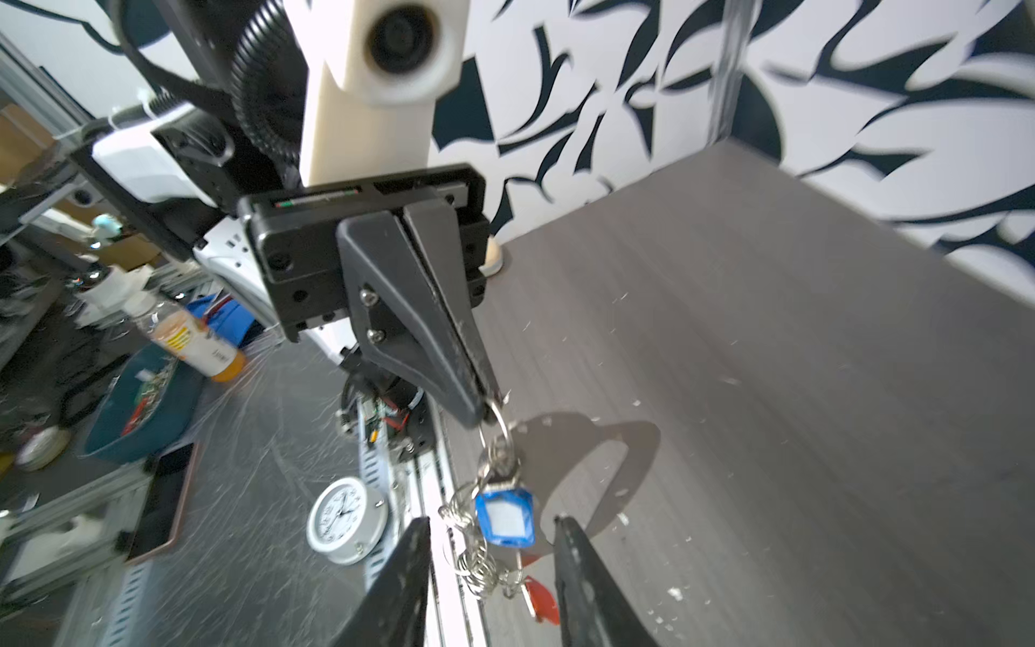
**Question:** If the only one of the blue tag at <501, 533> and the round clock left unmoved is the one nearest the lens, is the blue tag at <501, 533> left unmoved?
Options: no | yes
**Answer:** yes

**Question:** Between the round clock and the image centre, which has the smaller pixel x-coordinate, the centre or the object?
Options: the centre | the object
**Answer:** the object

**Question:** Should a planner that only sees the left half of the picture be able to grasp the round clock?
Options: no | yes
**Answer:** yes

